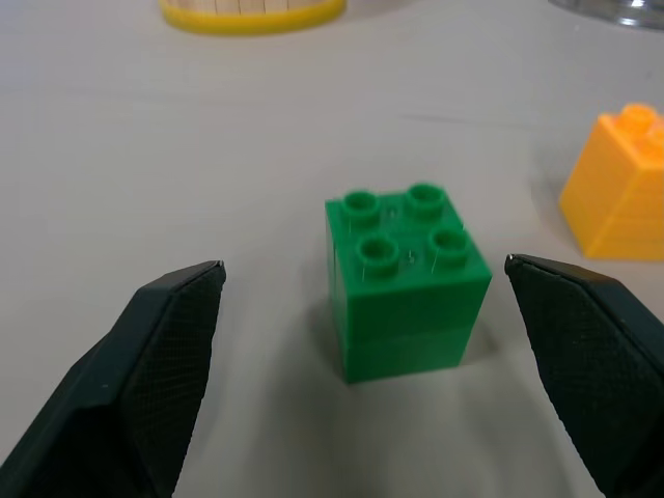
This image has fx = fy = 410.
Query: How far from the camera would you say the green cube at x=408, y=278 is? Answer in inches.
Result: Estimated at 3.5 in.
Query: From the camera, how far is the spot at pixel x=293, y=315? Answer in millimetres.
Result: Close to 124 mm.
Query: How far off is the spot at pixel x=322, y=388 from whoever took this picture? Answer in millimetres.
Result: 109 mm from the camera.
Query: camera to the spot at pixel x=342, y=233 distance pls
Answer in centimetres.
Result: Estimated at 10.0 cm.
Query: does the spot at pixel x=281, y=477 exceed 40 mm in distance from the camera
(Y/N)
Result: Y
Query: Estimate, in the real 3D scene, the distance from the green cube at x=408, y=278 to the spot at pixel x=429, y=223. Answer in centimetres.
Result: Somewhere around 1.9 cm.
